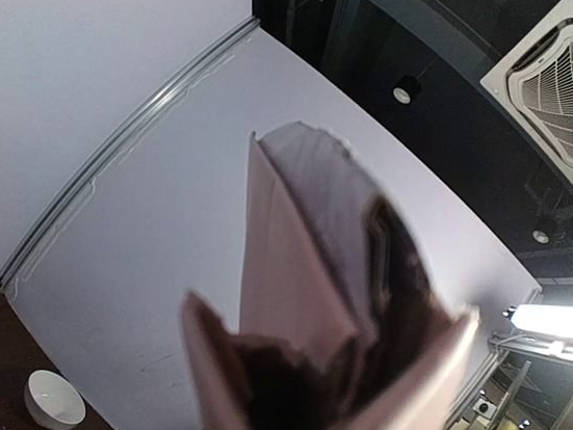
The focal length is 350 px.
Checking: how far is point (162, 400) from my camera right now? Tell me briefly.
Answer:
67.6 centimeters, roughly.
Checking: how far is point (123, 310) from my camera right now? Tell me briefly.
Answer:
70.9 centimeters, roughly.
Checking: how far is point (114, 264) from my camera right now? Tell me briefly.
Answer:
72.7 centimeters, roughly.
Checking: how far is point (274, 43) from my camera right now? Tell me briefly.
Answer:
84.5 centimeters, roughly.
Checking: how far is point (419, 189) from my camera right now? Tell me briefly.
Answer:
78.5 centimeters, roughly.
